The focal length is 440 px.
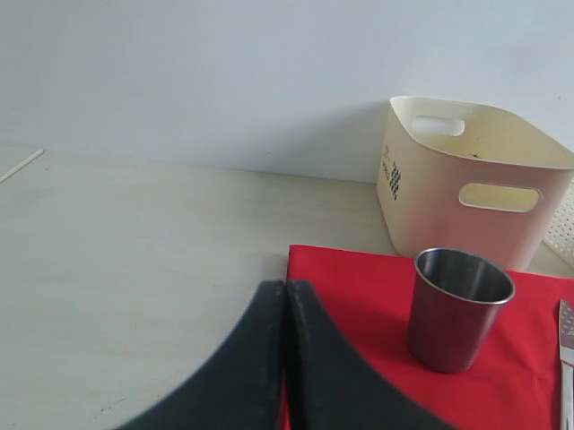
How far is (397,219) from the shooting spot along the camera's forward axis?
529mm

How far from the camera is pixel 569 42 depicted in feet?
1.982

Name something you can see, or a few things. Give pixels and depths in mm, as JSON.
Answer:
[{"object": "cup", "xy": [456, 309], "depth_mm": 326}]

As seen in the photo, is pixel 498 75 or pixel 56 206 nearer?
pixel 56 206

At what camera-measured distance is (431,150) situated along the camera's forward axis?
0.447 metres

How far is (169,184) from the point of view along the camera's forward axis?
63.3 centimetres

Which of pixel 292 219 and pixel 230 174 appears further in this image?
pixel 230 174

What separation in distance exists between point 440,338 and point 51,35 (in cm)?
62.4

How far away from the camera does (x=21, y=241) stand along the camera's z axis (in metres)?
0.479

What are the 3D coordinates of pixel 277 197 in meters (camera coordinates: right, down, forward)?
(-0.011, 0.003, 0.631)

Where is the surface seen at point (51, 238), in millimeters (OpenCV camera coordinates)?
(-257, 48, 489)

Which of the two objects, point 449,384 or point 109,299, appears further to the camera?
point 109,299

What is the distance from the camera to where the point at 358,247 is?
532mm

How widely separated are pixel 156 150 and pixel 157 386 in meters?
0.432

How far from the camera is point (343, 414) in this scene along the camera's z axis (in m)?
0.062

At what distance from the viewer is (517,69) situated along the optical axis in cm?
62.6

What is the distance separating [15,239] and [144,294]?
6.86 inches

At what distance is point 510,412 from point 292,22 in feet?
1.656
